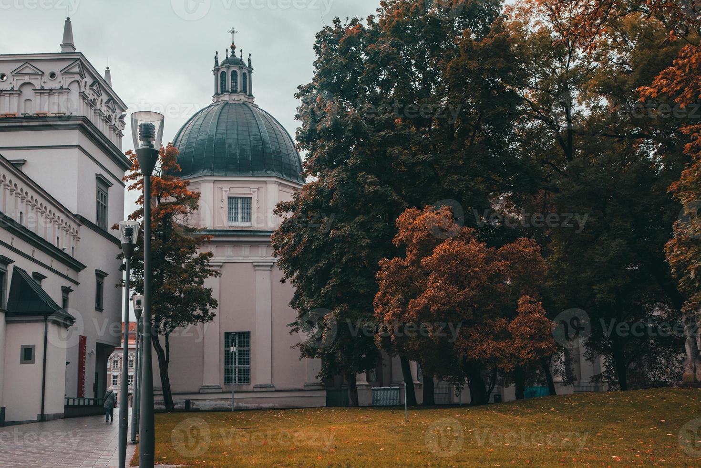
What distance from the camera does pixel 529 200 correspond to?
37.5 meters

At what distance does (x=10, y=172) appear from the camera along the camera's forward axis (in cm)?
3061

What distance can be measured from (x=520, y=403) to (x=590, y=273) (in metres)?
7.13

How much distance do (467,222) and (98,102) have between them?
74.8ft

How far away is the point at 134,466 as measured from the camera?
14.3 meters

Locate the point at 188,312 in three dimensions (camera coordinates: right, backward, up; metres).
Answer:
(-8.98, -40.59, -4.35)

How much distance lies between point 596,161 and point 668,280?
6.02m

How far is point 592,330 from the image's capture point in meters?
35.7

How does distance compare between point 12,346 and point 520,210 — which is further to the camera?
point 520,210

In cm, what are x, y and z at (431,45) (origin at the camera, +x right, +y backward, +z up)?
(391, -3525, 908)

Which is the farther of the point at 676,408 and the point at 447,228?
the point at 447,228

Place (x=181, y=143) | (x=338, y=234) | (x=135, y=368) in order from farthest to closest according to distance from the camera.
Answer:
1. (x=181, y=143)
2. (x=338, y=234)
3. (x=135, y=368)

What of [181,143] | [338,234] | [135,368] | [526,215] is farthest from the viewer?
[181,143]

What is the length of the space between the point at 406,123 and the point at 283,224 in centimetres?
767

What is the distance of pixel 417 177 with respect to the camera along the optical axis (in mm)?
33875

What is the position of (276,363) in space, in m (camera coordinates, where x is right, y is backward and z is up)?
(-5.11, -50.47, -8.93)

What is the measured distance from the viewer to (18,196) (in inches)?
1244

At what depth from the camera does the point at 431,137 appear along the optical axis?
115ft

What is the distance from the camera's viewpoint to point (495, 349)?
85.7 ft

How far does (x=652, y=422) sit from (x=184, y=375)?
35.1 m

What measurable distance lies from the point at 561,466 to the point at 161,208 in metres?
30.4

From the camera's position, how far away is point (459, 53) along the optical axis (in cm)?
3334
